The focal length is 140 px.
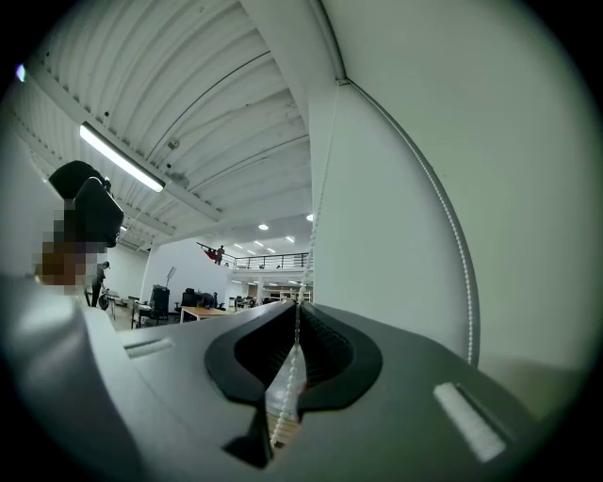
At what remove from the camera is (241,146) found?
1088mm

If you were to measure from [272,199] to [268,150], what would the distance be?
68.5cm

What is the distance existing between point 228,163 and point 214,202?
0.861m

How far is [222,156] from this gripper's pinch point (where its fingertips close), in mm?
1538

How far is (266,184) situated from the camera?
5.026 ft

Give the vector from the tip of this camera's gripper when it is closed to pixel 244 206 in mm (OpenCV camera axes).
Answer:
(-785, -446, 1780)

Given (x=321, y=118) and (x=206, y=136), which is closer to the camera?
(x=321, y=118)

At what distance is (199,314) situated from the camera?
7.107 feet

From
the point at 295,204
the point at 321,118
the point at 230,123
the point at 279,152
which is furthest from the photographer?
the point at 295,204

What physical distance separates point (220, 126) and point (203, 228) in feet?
5.781

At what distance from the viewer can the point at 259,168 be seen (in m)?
1.324

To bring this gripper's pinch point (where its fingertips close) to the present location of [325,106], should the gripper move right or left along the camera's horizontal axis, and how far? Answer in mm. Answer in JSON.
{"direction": "right", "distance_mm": 89}

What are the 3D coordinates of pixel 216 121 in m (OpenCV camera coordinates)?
(-0.675, -0.898, 0.848)

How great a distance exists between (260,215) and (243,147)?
0.841 m

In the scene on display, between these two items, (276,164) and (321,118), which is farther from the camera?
(276,164)

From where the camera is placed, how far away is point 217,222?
6.665 ft

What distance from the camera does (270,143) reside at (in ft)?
3.539

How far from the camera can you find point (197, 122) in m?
0.821

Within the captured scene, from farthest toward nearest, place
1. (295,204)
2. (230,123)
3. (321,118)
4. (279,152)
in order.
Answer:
(295,204), (279,152), (230,123), (321,118)

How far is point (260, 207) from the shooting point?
178.0cm

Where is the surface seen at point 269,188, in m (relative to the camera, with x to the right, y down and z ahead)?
(-0.367, -0.541, 1.604)

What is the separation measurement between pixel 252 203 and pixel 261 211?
208mm

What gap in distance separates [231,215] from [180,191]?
77.3 cm

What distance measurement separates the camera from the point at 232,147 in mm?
1088

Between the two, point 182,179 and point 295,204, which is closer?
point 182,179

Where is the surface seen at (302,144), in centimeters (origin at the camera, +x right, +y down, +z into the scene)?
(1.4, -76.5, 108.5)
